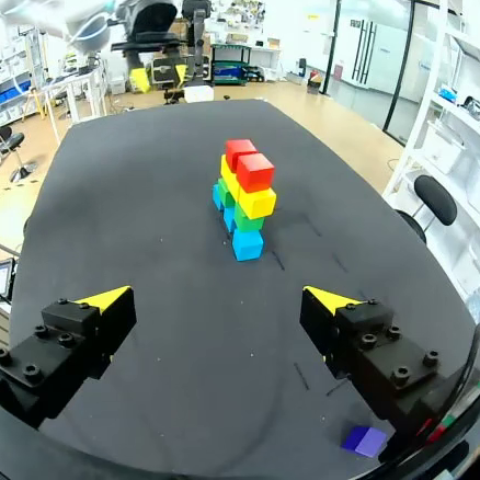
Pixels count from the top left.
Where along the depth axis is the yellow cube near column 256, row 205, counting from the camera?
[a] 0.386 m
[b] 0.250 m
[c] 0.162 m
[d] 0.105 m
b
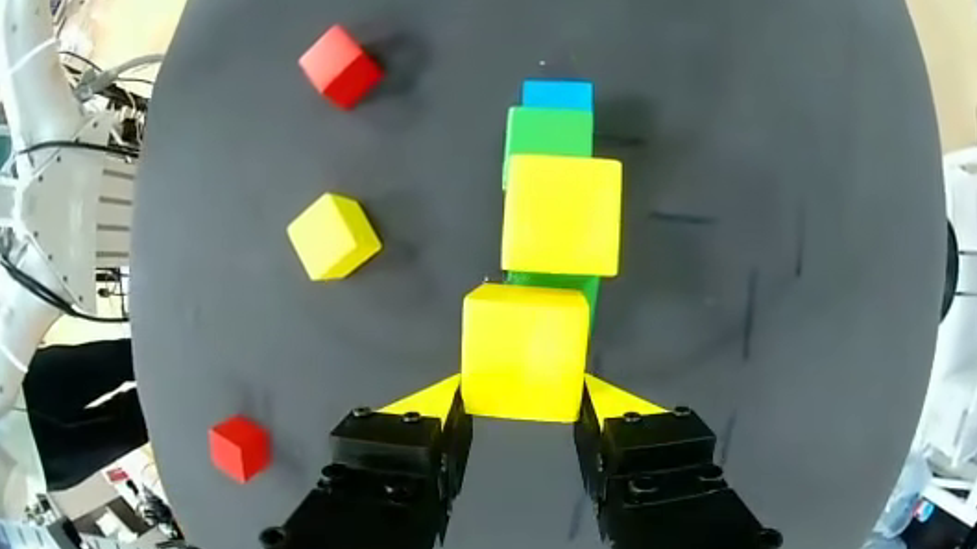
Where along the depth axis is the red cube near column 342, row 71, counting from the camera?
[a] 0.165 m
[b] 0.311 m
a
